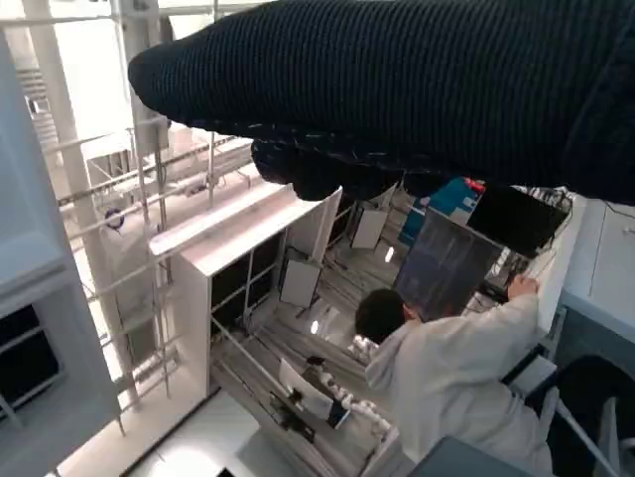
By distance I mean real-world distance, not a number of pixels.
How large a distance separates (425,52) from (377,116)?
0.038ft

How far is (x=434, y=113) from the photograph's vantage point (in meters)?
0.06

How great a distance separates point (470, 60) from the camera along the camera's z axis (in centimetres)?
5.7

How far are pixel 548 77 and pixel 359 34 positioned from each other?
28mm

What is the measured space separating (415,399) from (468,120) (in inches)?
42.69

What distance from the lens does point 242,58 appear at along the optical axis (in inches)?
2.87

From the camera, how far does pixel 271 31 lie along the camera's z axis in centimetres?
7.0

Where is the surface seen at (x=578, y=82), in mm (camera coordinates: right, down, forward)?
(33, -20, 50)

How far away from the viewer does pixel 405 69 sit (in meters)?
0.06

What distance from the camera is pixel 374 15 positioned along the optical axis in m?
0.06

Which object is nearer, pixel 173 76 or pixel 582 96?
pixel 582 96

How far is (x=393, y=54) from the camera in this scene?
2.39 inches

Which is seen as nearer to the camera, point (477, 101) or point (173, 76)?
point (477, 101)

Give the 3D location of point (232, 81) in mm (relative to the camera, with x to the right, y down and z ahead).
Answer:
(-16, -29, 76)

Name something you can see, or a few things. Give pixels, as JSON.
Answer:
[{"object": "dark monitor", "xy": [446, 269]}, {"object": "white coat", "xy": [446, 367]}]

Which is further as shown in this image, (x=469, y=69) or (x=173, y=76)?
(x=173, y=76)

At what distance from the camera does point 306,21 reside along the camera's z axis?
66 mm
